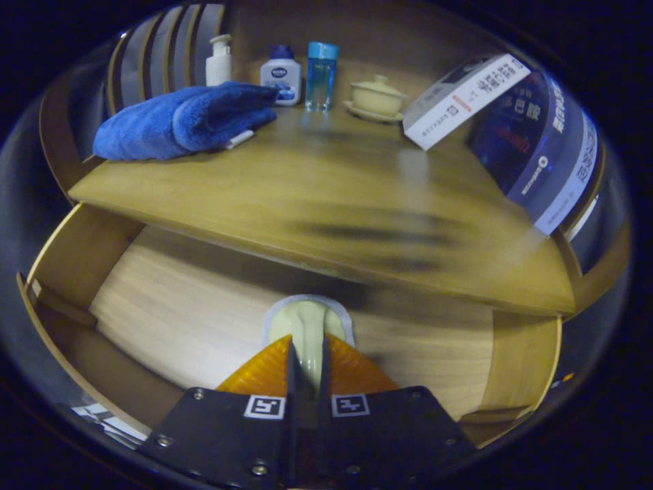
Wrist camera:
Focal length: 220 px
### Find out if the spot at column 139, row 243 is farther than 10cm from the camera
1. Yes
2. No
1

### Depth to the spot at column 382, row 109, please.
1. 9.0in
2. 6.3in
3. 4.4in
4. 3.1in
1

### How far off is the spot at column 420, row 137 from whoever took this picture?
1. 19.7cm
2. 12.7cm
1

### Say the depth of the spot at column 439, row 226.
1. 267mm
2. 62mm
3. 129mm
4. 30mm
3

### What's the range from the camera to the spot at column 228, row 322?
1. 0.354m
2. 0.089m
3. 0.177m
3

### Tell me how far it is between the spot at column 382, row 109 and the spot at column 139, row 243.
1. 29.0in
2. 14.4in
2

